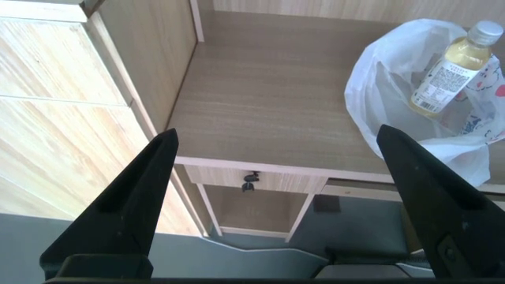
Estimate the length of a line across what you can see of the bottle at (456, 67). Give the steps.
True span ≈ 5.8 cm
Edge pixels: (443, 56), (470, 79)
Span in the image = √((470 − 443)² + (79 − 56)²) = 35 px
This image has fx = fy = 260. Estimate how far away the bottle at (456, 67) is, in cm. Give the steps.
Distance = focal length × true span / span in the image = 260 × 5.8 / 35 = 43.1 cm
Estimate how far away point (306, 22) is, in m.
0.685
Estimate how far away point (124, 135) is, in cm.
43.5
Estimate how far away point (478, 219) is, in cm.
7.5
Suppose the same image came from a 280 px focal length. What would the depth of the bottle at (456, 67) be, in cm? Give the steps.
Distance = focal length × true span / span in the image = 280 × 5.8 / 35 = 46.4 cm
